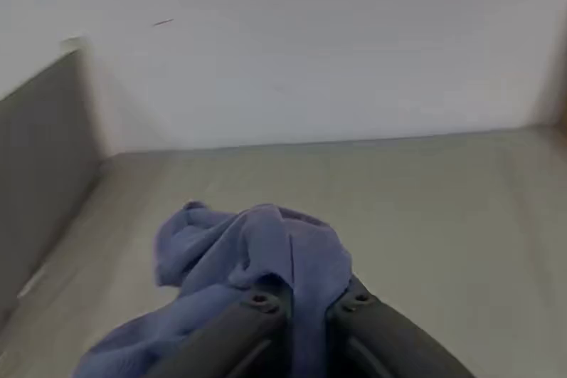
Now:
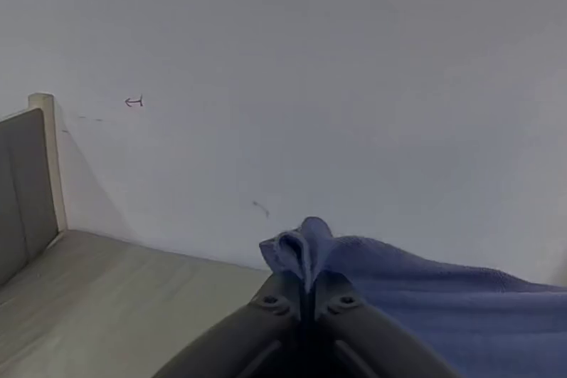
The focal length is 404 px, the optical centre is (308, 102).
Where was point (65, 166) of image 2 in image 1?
[102, 99]
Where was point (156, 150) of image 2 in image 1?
[185, 61]
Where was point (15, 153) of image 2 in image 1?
[63, 93]
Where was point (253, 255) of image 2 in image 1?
[282, 133]
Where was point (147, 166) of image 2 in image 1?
[179, 77]
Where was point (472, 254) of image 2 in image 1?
[460, 100]
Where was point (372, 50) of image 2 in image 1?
out of view
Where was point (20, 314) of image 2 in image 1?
[103, 227]
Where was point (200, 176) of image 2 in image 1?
[227, 74]
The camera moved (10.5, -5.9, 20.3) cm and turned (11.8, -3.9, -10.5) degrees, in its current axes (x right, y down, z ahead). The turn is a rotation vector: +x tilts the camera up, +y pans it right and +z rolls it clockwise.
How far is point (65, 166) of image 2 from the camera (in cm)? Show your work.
Same point in image 1: (102, 99)
Lens distortion: too large to triangulate
Estimated depth ~ 98.6 cm
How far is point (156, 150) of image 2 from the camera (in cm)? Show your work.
Same point in image 1: (185, 61)
Lens distortion: too large to triangulate
Estimated depth ~ 94.7 cm
